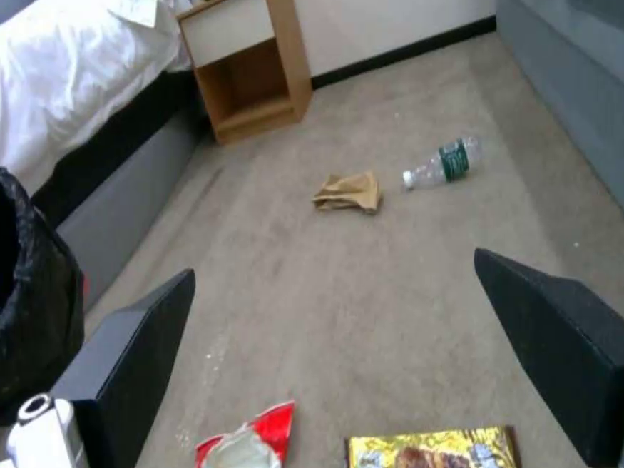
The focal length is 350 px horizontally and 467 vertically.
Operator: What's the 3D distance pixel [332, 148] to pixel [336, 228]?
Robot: 15.7in
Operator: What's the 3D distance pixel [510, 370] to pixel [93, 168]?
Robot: 44.0in
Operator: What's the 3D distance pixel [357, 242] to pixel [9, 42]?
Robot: 35.8in
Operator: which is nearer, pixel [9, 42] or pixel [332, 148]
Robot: Pixel [9, 42]
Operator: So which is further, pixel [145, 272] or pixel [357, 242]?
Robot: Pixel [145, 272]
